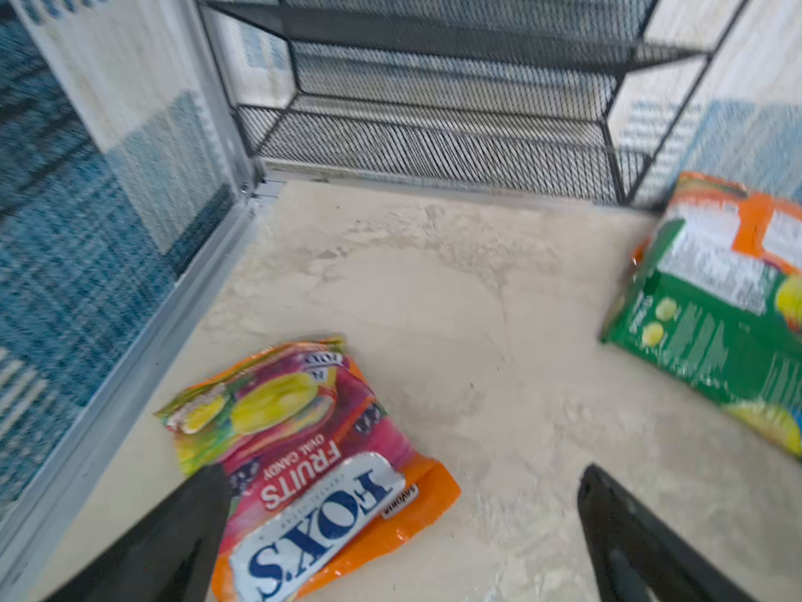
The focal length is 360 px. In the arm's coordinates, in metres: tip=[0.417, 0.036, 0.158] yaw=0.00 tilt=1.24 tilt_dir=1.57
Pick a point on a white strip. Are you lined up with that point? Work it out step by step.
White strip: pixel (2, 429)
Going straight down, the gripper lands at: (394, 581)
Gap right in the picture ≈ -0.275 m
Gap up in the picture ≈ 0.080 m
Picture right, in the arm's axes = (cos(yaw), sin(yaw)) = (cos(0.00), sin(0.00)) = (1.000, 0.000)
Picture up, in the arm's axes = (-sin(yaw), cos(yaw)) = (0.000, 1.000)
Move = gap right × picture right + gap up × picture up = -0.275 × (1.000, 0.000) + 0.080 × (0.000, 1.000) = (-0.275, 0.080) m
Target = tip + move = (0.417, 0.036) + (-0.275, 0.080) = (0.142, 0.116) m
Distance to move = √((-0.275)² + 0.080²) = 0.286 m
Lined up (within 0.02 m)? 0.286 ≥ 0.02, so no
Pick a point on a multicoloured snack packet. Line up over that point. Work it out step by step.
Multicoloured snack packet: pixel (338, 490)
Going straight down, the gripper lands at: (394, 581)
Gap right in the picture ≈ -0.031 m
Gap up in the picture ≈ 0.032 m
Picture right, in the arm's axes = (cos(yaw), sin(yaw)) = (cos(0.00), sin(0.00)) = (1.000, 0.000)
Picture up, in the arm's axes = (-sin(yaw), cos(yaw)) = (0.000, 1.000)
Move = gap right × picture right + gap up × picture up = -0.031 × (1.000, 0.000) + 0.032 × (0.000, 1.000) = (-0.031, 0.032) m
Target = tip + move = (0.417, 0.036) + (-0.031, 0.032) = (0.386, 0.068) m
Distance to move = √((-0.031)² + 0.032²) = 0.045 m
Lined up already (within 0.02 m)? 0.045 ≥ 0.02, so no
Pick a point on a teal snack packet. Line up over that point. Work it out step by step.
Teal snack packet: pixel (735, 325)
Going straight down, the gripper lands at: (394, 581)
Gap right in the picture ≈ 0.255 m
Gap up in the picture ≈ 0.135 m
Picture right, in the arm's axes = (cos(yaw), sin(yaw)) = (cos(0.00), sin(0.00)) = (1.000, 0.000)
Picture up, in the arm's axes = (-sin(yaw), cos(yaw)) = (0.000, 1.000)
Move = gap right × picture right + gap up × picture up = 0.255 × (1.000, 0.000) + 0.135 × (0.000, 1.000) = (0.255, 0.135) m
Target = tip + move = (0.417, 0.036) + (0.255, 0.135) = (0.672, 0.171) m
Distance to move = √(0.255² + 0.135²) = 0.289 m
Lined up already (within 0.02 m)? 0.289 ≥ 0.02, so no
